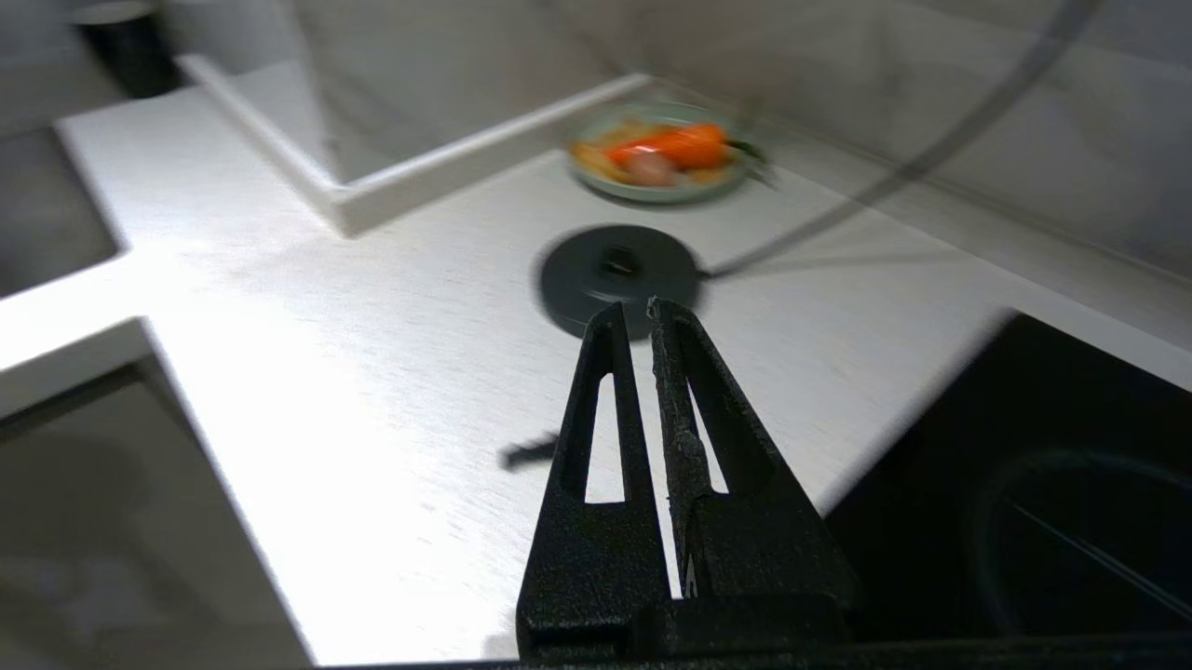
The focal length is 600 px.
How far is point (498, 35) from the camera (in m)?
0.57
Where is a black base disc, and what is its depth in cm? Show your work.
Pixel: (615, 275)
Endpoints: (536, 275), (700, 288)
Size in pixels = √((700 − 536)² + (288 − 275)²) = 165 px
Physical size ≈ 13.6 cm
Depth = focal length × physical size ÷ size in pixels = 600 × 13.6 ÷ 165 = 49.5 cm
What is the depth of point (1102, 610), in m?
0.32
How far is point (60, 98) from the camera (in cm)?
77.3
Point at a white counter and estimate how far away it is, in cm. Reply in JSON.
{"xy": [372, 354], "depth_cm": 46.0}
